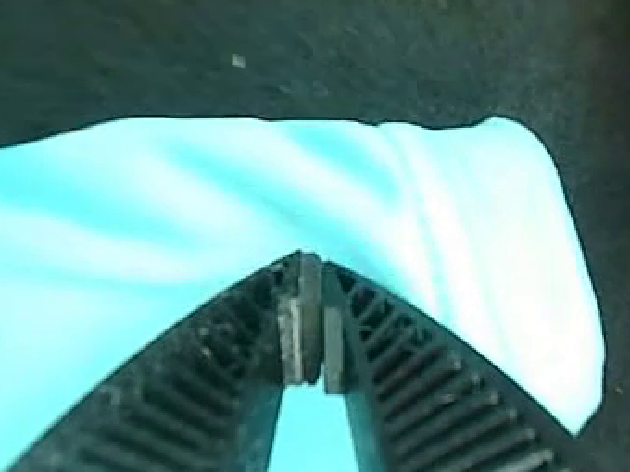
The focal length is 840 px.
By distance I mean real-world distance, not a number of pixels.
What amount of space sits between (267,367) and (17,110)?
7.7cm

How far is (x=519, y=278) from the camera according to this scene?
15.5 cm

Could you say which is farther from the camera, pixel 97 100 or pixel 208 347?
pixel 97 100

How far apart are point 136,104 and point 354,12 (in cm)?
4.4

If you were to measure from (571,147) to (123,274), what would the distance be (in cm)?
8.7

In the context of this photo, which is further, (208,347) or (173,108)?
(173,108)

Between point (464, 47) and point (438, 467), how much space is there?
85 millimetres

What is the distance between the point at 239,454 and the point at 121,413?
1.4cm

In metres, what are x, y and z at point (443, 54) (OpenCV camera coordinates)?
(0.024, -0.033, 0.152)

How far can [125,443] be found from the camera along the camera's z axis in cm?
9.4

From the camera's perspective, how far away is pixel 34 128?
158 millimetres

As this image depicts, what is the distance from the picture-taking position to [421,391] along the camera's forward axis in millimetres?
102

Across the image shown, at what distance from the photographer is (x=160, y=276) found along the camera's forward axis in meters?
0.156

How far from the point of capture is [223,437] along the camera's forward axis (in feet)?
0.318

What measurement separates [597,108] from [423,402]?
0.080 m

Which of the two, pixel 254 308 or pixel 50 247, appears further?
pixel 50 247

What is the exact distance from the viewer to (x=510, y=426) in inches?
3.75

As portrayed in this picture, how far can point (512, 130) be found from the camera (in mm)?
155

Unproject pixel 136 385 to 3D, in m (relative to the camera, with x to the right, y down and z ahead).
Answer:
(-0.021, 0.018, 0.103)

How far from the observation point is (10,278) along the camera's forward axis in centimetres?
15.8

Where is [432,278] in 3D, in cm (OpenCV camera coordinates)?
(2.1, 0.8, 15.1)
